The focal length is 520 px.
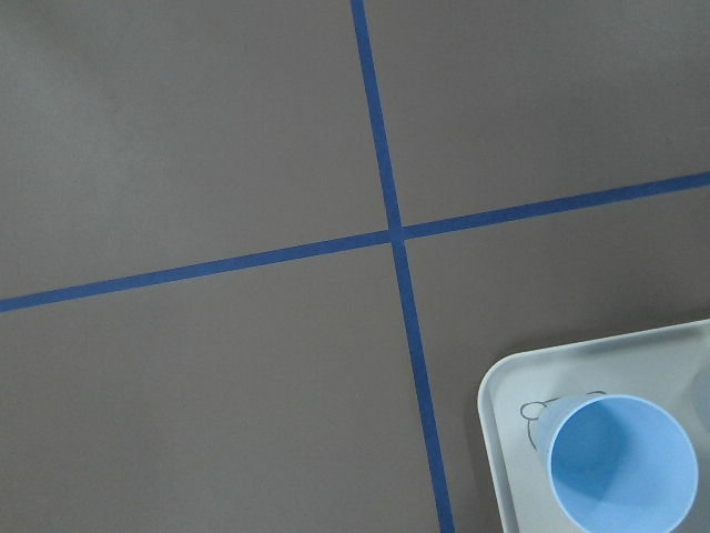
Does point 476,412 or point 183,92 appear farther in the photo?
point 183,92

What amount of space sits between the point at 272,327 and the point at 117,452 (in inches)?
6.03

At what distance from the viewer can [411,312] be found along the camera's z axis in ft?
1.245

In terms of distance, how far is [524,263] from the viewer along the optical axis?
14.73 inches

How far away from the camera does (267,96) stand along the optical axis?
413 millimetres

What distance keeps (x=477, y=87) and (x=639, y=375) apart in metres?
0.239

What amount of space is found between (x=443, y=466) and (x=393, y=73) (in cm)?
29.6

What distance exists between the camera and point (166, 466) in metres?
0.387

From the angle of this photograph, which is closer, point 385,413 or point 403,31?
point 385,413

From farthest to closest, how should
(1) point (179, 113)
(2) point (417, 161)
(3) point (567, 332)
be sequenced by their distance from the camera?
(1) point (179, 113) > (2) point (417, 161) > (3) point (567, 332)

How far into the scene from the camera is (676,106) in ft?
1.229

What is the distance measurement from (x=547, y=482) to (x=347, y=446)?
0.139m

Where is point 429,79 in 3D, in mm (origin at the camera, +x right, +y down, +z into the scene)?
(57, -147, 399)

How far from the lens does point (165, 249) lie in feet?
1.338

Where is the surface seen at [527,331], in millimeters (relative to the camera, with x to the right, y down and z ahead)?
(123, 44, 368)

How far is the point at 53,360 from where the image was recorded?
1.339 feet

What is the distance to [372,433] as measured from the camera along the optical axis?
37.2cm

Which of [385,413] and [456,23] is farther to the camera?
[456,23]

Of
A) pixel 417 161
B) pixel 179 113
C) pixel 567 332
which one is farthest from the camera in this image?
pixel 179 113

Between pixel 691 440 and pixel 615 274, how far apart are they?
0.396 feet

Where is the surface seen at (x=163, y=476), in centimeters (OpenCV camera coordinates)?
(-14.4, 15.6, 38.7)

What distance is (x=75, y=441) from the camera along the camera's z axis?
0.398 meters

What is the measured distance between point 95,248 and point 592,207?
384 mm
